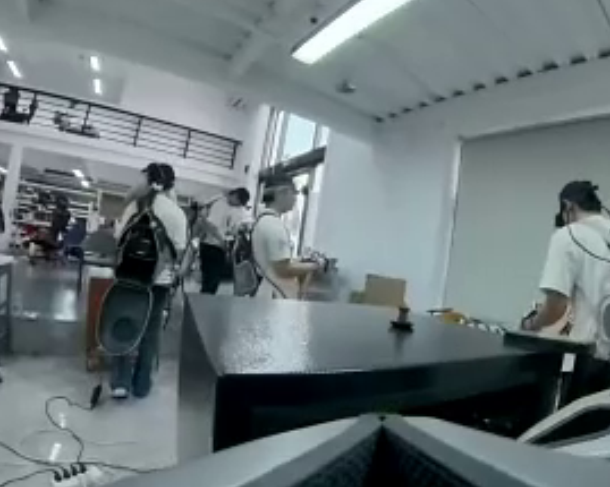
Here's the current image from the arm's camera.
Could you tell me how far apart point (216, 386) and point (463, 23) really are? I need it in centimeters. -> 259.0 centimeters
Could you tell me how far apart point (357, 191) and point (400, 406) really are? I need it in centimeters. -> 399.3 centimeters
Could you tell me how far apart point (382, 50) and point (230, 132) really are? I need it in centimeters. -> 332.7 centimeters
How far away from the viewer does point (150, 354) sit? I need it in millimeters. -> 2257 millimeters
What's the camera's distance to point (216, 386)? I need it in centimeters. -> 17.2 centimeters
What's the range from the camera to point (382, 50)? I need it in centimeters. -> 249.8 centimeters
